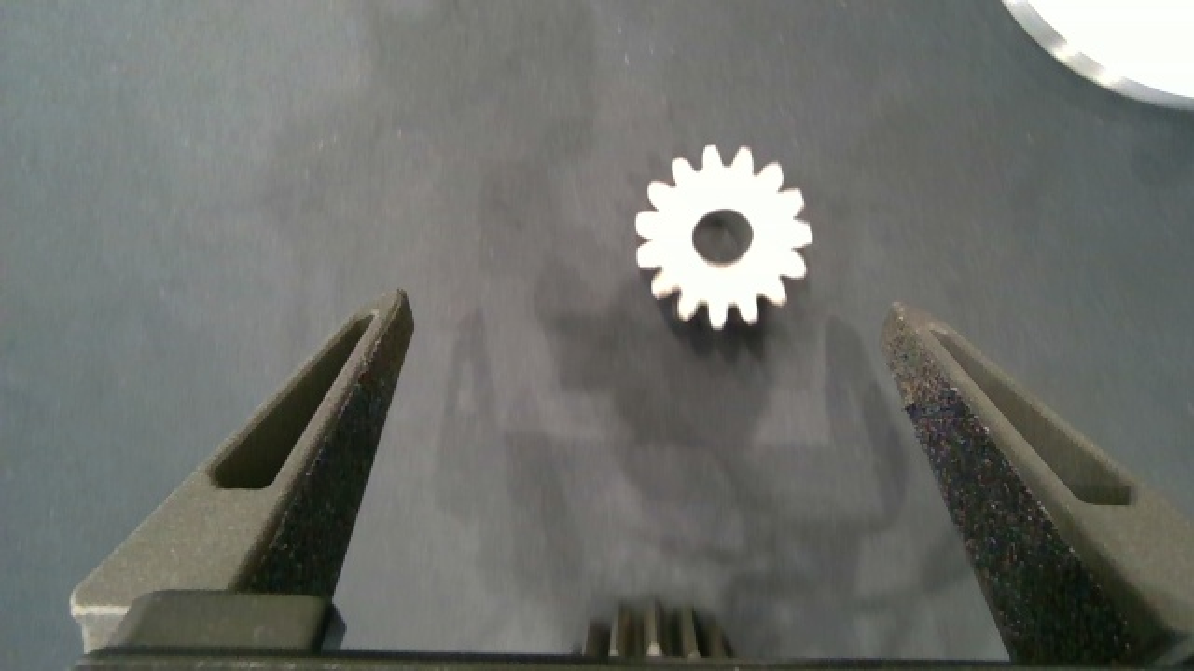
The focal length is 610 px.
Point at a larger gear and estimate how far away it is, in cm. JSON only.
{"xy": [722, 187], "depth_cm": 15.1}
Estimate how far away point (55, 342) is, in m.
0.184
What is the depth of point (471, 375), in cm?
17.7
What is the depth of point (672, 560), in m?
0.177
